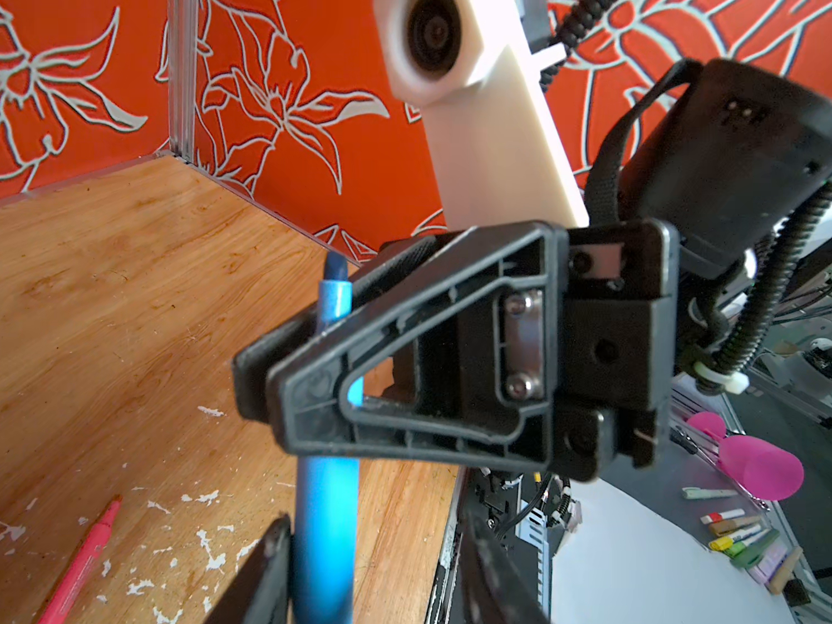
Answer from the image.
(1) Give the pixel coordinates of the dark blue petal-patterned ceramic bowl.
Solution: not in this picture
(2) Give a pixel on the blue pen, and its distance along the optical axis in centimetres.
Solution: (326,521), 8 cm
